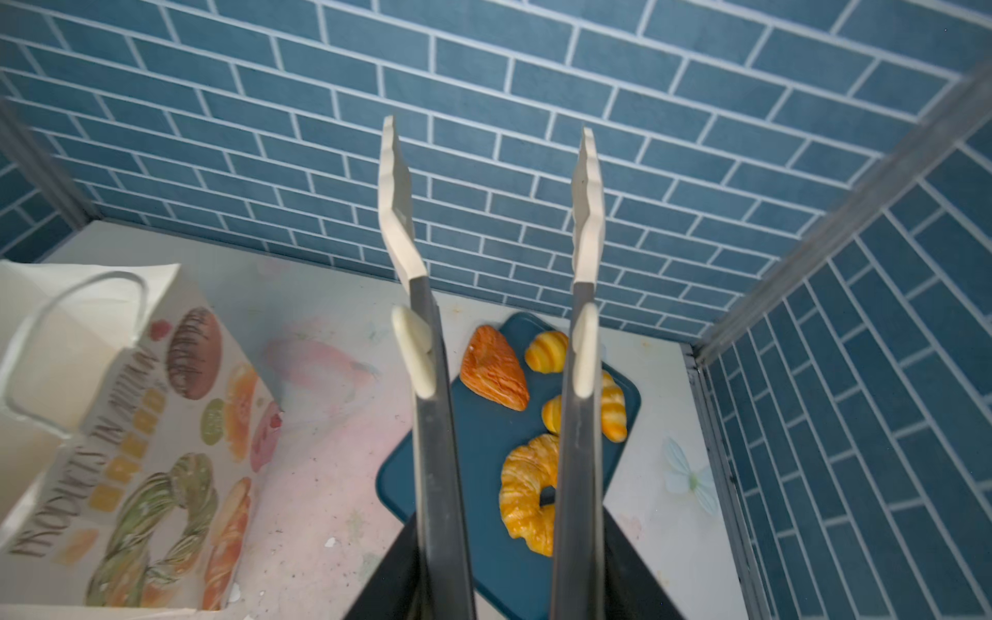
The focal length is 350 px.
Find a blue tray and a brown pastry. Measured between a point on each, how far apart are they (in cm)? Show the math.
Blue tray: at (511, 573), depth ≈ 43.4 cm
Brown pastry: at (491, 367), depth ≈ 54.0 cm
Gap in the image plane ≈ 22.9 cm
Depth gap = 54.0 − 43.4 = 10.6 cm
Distance = √(gap in the image plane² + depth gap²) = √(22.9² + 10.6²) = 25.2 cm
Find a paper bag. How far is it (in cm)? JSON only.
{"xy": [142, 416], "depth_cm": 24.7}
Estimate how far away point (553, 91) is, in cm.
42.2
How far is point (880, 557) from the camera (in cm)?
39.7
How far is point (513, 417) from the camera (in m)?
0.551
